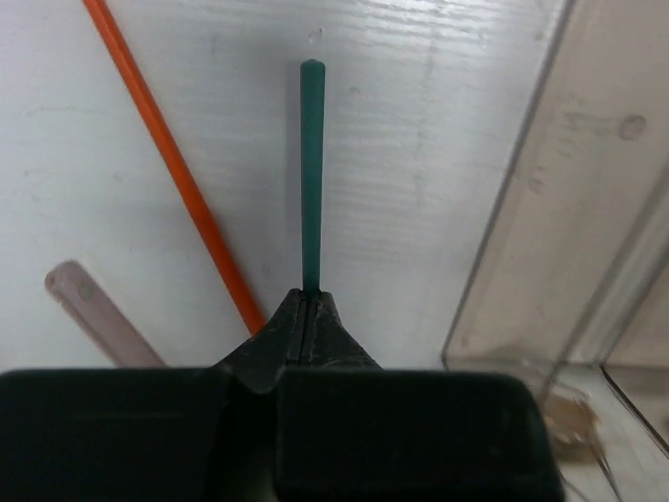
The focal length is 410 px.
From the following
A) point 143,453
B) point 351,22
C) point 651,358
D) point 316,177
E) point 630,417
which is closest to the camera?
point 143,453

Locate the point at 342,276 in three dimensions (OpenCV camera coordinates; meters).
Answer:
(0.006, 0.009, 0.163)

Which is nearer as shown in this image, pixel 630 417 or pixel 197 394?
pixel 197 394

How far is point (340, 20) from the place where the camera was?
0.388 ft

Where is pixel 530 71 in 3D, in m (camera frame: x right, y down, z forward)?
(0.064, -0.058, 0.128)

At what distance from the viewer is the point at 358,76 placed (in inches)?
4.97

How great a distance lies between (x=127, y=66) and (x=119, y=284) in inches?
3.21

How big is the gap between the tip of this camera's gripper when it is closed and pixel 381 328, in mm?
44

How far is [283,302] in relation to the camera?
128 millimetres

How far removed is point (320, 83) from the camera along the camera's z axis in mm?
125

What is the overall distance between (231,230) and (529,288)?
4.87 inches

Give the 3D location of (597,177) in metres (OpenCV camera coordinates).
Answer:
(0.098, -0.028, 0.147)

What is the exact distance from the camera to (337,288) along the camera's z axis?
166 mm

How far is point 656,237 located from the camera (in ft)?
0.531

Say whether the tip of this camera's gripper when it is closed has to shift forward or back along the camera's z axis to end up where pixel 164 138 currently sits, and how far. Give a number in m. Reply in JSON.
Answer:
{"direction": "back", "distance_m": 0.019}

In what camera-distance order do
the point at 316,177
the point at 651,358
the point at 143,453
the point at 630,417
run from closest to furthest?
the point at 143,453, the point at 316,177, the point at 630,417, the point at 651,358

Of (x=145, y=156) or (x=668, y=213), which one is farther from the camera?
(x=668, y=213)

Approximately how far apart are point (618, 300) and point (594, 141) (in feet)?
0.255

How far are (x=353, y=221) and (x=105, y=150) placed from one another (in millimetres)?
87

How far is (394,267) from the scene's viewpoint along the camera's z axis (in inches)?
6.39

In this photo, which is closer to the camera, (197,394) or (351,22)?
(197,394)

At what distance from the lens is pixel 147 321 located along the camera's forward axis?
0.556 feet

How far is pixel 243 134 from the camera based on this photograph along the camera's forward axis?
0.437 feet

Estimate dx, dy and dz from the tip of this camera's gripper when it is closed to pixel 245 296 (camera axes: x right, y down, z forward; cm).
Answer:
(-2.7, 0.0, 1.3)

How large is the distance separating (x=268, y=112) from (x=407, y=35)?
1.89 inches

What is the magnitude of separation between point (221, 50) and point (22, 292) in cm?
12.1

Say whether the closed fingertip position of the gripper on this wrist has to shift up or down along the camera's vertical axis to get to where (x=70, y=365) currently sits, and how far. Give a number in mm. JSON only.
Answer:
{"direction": "down", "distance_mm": 32}
